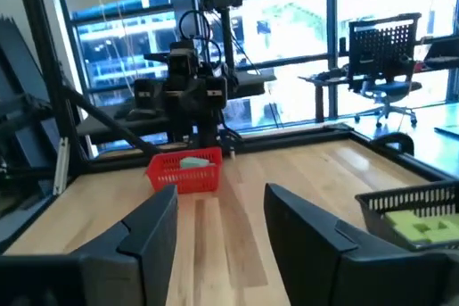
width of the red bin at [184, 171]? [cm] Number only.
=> 15
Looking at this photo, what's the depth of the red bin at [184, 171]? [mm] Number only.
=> 565
